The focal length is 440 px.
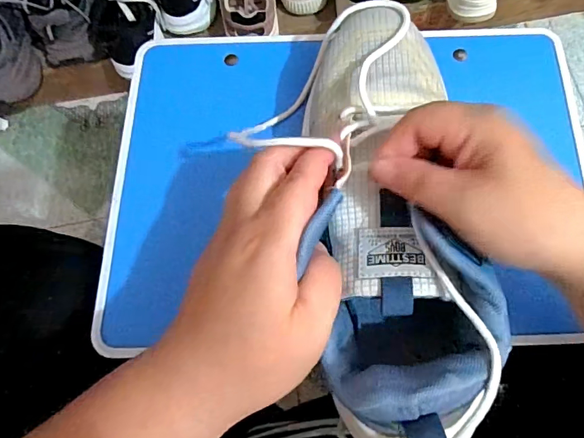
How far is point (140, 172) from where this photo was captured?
1.105ft

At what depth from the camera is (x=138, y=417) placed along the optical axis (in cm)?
20.7

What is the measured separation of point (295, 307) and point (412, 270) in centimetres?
6.6

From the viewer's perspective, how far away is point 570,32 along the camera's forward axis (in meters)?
0.768

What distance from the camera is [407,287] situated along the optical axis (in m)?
0.216

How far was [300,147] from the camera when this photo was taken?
0.227m

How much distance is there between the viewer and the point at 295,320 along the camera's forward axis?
19.0cm

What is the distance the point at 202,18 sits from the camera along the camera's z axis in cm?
73.1

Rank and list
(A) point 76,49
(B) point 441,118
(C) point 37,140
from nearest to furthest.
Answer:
(B) point 441,118, (A) point 76,49, (C) point 37,140

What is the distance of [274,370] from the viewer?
19.0 cm

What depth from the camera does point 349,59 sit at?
269mm

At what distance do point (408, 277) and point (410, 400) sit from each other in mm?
61

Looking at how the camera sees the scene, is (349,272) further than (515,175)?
Yes

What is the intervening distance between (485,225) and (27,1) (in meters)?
0.791

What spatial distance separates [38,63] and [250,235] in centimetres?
73.7

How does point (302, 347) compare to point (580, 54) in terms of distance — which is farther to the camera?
point (580, 54)

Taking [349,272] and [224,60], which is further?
[224,60]

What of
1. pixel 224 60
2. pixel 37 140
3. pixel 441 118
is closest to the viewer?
pixel 441 118

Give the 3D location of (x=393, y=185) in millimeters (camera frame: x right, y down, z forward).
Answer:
(52, -17, 213)

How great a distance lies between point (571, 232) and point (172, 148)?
0.892 ft

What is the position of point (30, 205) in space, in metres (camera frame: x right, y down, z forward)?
(-0.440, -0.030, 0.836)

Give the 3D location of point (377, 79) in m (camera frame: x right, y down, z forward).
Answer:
(0.053, -0.087, 0.258)

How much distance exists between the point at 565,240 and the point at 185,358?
169mm
